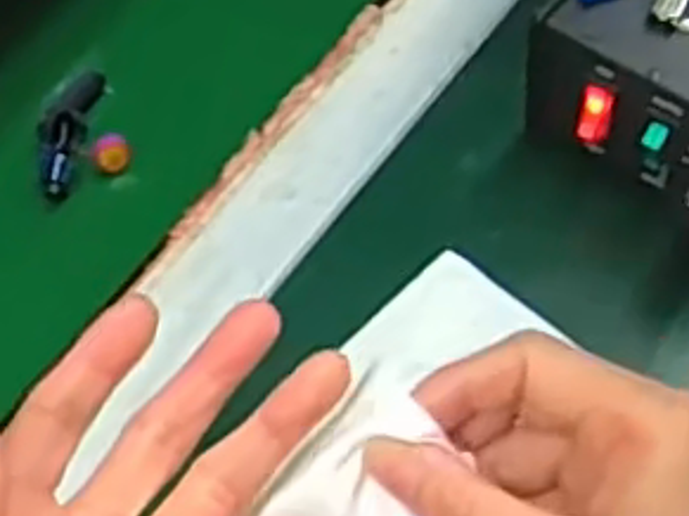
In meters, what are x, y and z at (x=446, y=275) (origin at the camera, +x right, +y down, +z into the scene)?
(0.034, 0.006, 0.437)

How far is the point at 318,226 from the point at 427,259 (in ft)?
0.132

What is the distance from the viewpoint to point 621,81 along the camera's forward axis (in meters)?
0.412

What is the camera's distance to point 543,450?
12.51 inches

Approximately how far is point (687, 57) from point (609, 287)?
0.261 ft

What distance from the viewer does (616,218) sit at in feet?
1.448

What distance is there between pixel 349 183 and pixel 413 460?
180mm

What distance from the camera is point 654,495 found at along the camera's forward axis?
0.280 m

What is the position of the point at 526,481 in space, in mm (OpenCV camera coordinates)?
(45, 55, 320)

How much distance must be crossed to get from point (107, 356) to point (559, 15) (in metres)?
0.182

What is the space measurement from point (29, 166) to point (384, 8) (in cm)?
14.3

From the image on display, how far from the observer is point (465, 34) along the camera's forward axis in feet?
1.622

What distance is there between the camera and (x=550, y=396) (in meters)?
0.295

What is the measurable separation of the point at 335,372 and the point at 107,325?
0.068m

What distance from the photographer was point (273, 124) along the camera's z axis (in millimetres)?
481

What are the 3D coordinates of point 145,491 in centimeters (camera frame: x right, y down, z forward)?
(-4.7, 5.6, 31.6)

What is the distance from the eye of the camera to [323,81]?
49.0 cm

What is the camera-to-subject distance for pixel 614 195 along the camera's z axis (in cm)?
44.4
